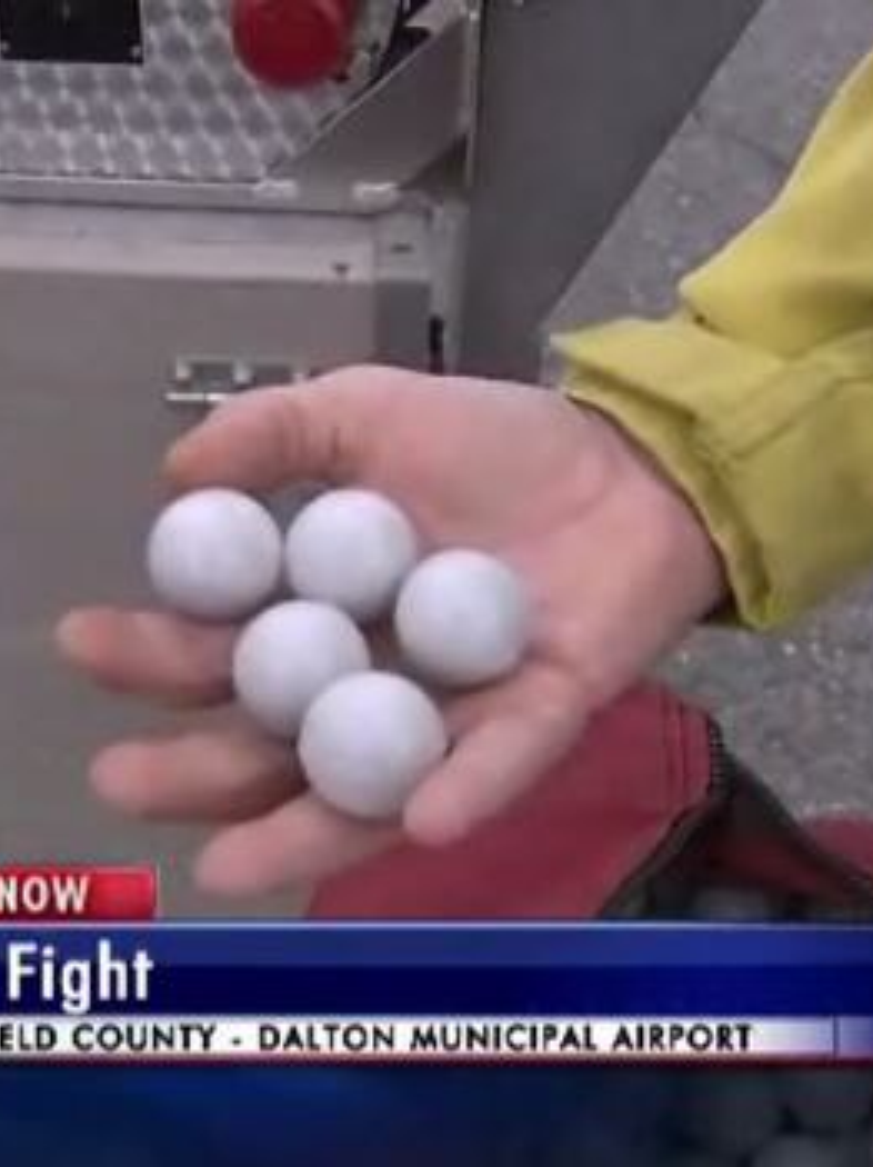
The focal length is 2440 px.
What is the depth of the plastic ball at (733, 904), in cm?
82.1
